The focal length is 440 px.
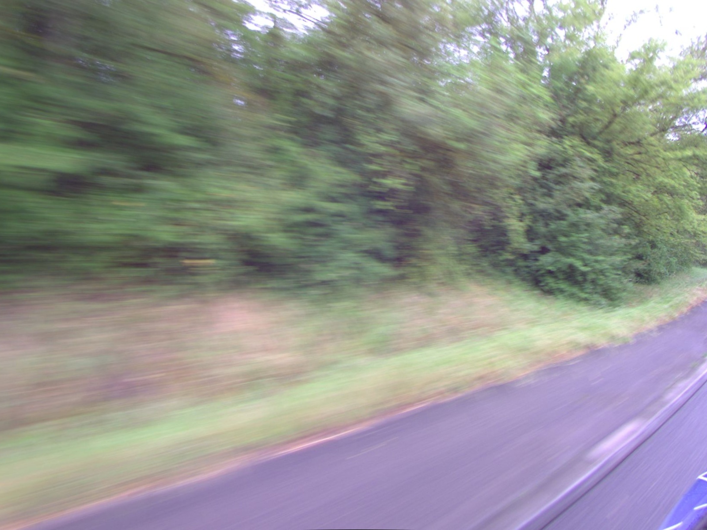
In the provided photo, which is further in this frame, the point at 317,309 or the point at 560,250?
the point at 560,250

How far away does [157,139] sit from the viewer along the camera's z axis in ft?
17.6

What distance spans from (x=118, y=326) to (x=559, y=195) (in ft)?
34.3

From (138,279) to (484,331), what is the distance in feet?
18.2

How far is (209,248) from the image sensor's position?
5727mm

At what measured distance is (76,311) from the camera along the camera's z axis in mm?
4794

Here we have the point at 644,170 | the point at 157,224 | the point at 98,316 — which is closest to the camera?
the point at 98,316

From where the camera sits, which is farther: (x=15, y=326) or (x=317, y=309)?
(x=317, y=309)

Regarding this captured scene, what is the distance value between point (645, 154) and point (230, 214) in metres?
15.9

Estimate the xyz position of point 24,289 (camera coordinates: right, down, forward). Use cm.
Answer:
(-356, 25, 480)

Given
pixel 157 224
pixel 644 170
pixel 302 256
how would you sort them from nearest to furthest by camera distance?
pixel 157 224 → pixel 302 256 → pixel 644 170

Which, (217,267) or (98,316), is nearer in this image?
(98,316)

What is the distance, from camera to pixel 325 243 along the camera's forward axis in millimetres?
7146

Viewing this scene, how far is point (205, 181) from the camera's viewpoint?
215 inches

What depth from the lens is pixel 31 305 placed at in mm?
4556

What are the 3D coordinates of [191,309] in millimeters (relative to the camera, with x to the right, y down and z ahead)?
(-1998, 526, 5461)

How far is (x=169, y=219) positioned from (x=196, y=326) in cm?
155

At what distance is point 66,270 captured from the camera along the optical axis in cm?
513

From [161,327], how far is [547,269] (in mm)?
10262

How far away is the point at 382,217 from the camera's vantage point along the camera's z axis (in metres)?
8.80

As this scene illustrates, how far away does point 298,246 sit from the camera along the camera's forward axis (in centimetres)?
695

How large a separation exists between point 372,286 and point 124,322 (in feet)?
13.5

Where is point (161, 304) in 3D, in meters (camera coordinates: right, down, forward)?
(-2.28, 0.45, 5.27)
